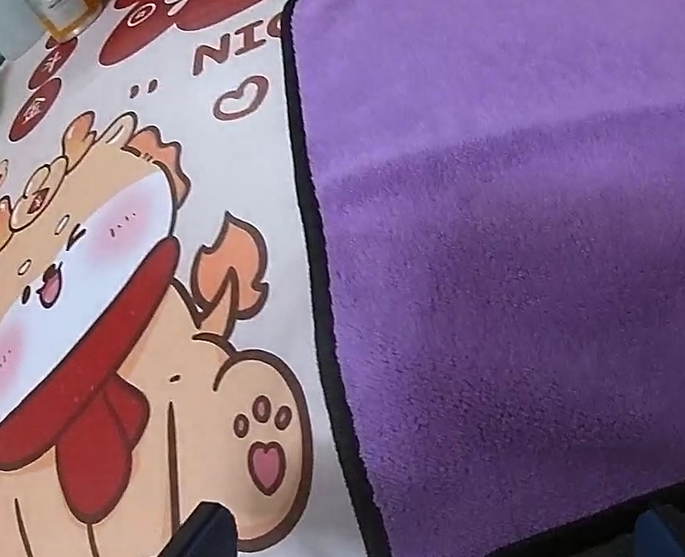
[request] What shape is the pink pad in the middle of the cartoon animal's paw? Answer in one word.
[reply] Heart
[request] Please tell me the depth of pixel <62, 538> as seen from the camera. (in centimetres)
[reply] 16.4 cm.
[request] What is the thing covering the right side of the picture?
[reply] It is a purple cloth, like a towel, with a black border.
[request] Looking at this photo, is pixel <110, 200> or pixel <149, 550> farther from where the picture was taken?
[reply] Pixel <110, 200>.
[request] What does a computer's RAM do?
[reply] RAM temporarily holds the data and programs a computer is using so it can reach them quickly.
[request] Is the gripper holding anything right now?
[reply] No, the gripper doesn't appear to be holding anything.
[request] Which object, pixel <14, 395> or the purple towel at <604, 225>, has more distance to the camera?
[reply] Pixel <14, 395>.
